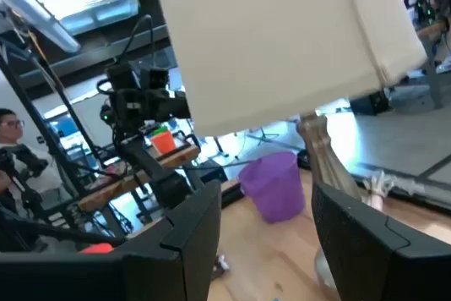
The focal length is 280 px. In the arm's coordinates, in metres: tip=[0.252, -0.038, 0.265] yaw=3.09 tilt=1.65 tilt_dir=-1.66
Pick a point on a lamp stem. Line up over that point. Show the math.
Lamp stem: at (325, 156)
Where the gripper would land: below the image
Gap right in the image ≈ 0.061 m
Gap up in the image ≈ 0.219 m
Image right, in the arm's axes = (cos(yaw), sin(yaw)) = (cos(3.09), sin(3.09)) = (-0.999, 0.052)
Image up, in the arm's axes = (-sin(yaw), cos(yaw)) = (-0.052, -0.999)
Move = gap right · image right + gap up · image up = 0.061 · (-0.999, 0.052) + 0.219 · (-0.052, -0.999) = (-0.072, -0.216) m
Goal = tip + move = (0.252, -0.038) + (-0.072, -0.216) = (0.180, -0.254) m
Length of the move = √((-0.072)² + (-0.216)²) = 0.228 m
Lined up before moving (within 0.02 m)? 0.228 ≥ 0.02, so no
